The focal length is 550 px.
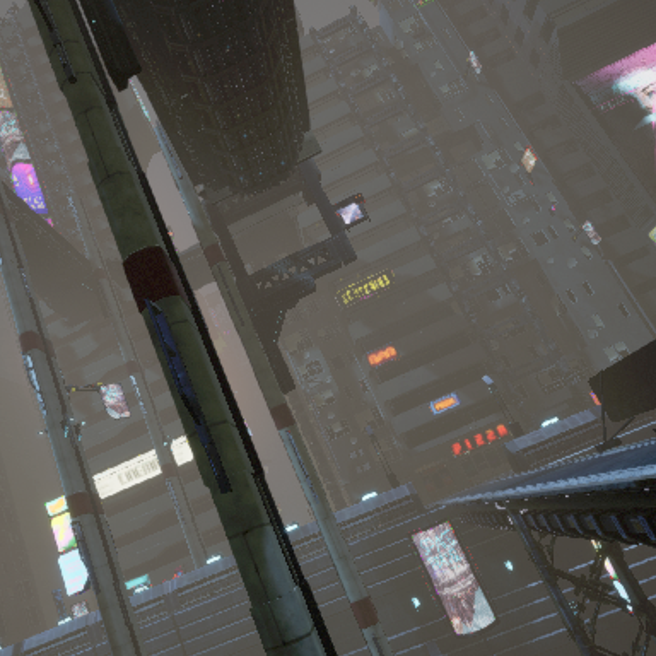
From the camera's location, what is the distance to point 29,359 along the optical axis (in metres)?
25.9

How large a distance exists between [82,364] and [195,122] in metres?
39.2

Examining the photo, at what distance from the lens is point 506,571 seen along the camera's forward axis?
3366cm

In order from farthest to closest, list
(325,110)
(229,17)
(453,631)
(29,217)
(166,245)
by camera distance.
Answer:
1. (325,110)
2. (29,217)
3. (453,631)
4. (229,17)
5. (166,245)

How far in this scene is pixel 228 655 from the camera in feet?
106

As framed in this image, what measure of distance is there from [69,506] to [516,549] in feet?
86.5

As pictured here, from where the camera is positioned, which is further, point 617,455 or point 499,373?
point 499,373

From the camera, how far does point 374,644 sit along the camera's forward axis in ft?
69.9

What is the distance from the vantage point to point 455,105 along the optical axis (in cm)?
5938

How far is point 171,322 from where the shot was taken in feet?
31.3

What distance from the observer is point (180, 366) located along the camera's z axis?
9.04m

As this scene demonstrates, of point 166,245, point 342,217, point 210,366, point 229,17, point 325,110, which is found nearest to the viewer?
point 210,366

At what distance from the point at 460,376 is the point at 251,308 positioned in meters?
25.5

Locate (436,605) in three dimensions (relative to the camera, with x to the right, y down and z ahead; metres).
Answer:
(6.52, 17.08, 32.88)

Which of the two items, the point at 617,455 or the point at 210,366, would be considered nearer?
the point at 210,366

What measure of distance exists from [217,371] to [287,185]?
77.3 feet

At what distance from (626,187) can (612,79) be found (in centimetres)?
1941

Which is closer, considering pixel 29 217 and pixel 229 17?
pixel 229 17

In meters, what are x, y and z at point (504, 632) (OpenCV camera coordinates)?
(10.37, 18.25, 32.36)

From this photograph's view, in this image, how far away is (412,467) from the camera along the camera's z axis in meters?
48.0

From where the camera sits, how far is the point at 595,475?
14265 mm

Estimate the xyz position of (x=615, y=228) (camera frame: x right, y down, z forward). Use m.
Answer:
(25.70, -8.57, 56.18)

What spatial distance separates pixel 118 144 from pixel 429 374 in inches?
1542
